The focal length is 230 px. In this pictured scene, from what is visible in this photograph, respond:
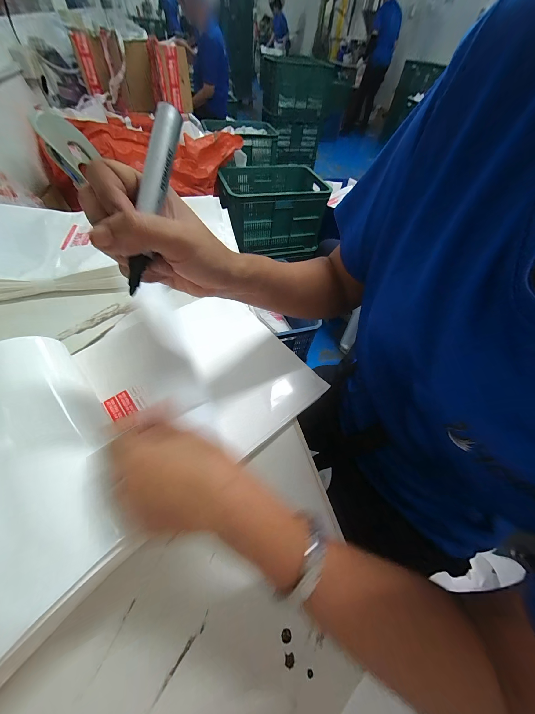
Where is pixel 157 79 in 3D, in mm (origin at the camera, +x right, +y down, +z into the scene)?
(-518, -1299, 1100)

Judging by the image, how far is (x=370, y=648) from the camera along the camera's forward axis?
0.14 metres

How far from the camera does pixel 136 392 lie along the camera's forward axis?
309 mm

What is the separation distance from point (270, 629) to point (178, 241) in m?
0.33

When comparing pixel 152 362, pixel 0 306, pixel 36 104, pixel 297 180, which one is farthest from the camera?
pixel 297 180

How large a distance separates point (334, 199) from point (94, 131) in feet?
4.16

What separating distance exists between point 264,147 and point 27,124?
4.829 ft

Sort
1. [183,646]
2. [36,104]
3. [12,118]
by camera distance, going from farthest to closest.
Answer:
1. [36,104]
2. [12,118]
3. [183,646]

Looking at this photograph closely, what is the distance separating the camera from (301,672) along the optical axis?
19.3cm

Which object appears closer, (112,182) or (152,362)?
(112,182)

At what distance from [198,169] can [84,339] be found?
1133 millimetres

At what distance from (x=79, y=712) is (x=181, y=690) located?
0.240 feet

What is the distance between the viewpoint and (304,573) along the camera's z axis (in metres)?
0.14

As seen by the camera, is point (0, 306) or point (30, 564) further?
point (0, 306)

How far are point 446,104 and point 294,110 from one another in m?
2.70

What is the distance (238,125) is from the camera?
1734 mm

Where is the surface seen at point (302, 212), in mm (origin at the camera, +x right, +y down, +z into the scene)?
(178, -736, 1198)

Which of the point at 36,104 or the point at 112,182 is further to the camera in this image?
the point at 36,104

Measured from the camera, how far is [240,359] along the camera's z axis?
1.171ft

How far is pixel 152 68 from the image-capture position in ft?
3.55

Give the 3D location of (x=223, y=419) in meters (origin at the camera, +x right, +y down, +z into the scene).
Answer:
(-0.056, 0.079, 0.297)

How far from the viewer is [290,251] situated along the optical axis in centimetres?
133.5

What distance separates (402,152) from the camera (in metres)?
0.20
